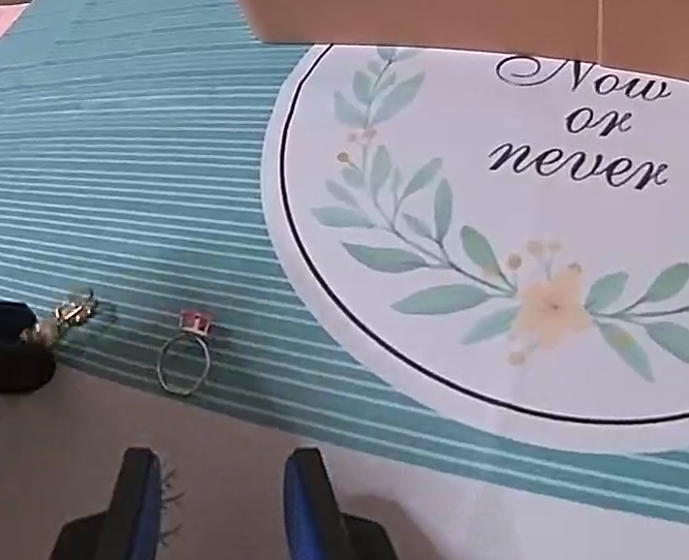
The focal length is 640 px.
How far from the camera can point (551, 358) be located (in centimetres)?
14.5

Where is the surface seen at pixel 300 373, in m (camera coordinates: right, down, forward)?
(-0.011, 0.023, 0.157)

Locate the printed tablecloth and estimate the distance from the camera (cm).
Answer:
(581,212), 16.4 cm

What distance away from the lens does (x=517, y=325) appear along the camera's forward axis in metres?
0.151

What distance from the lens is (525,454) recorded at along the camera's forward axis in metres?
0.134

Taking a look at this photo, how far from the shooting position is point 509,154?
0.180 m

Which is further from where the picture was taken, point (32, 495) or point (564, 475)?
point (32, 495)

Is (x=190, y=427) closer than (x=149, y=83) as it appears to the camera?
Yes

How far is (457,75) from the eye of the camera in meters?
0.203

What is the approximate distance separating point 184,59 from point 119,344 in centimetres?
13.4

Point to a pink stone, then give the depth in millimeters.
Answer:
(185, 356), 168 millimeters

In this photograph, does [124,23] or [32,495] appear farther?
[124,23]

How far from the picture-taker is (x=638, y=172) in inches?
6.56

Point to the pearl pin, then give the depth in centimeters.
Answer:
[69, 312], 18.4 centimeters

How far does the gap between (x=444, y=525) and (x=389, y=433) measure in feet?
0.084

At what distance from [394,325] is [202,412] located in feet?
0.176

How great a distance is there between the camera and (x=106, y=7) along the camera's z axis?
29.9 cm

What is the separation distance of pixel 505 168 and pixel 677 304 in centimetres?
6.2

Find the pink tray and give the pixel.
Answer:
(426,5)

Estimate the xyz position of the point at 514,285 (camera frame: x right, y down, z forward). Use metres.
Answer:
(0.044, 0.001, 0.157)

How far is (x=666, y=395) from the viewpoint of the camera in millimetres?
133
